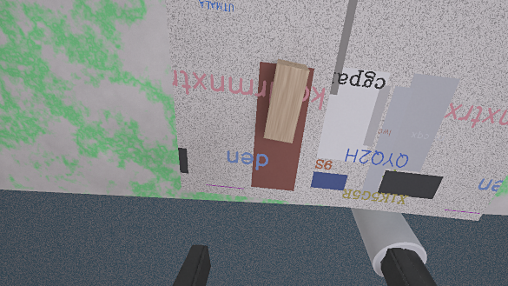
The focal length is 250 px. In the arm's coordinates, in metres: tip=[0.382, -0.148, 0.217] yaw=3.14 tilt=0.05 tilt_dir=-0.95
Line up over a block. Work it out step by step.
Block: pixel (286, 100)
Where the gripper would land: (288, 112)
Offset right in the picture ≈ -0.004 m
Offset up in the picture ≈ 0.013 m
Picture right, in the arm's axes = (cos(yaw), sin(yaw)) = (cos(3.14), sin(3.14)) = (-1.000, 0.002)
Picture up, in the arm's axes = (-sin(yaw), cos(yaw)) = (-0.002, -1.000)
Move = offset right × picture right + offset up × picture up = -0.004 × (-1.000, 0.002) + 0.013 × (-0.002, -1.000) = (0.004, -0.013) m
New position = tip + move = (0.382, -0.148) + (0.004, -0.013) = (0.386, -0.161) m
Length of the move = √(0.004² + (-0.013)²) = 0.014 m
Lined up before moving (within 0.02 m)? 0.014 < 0.02, so yes
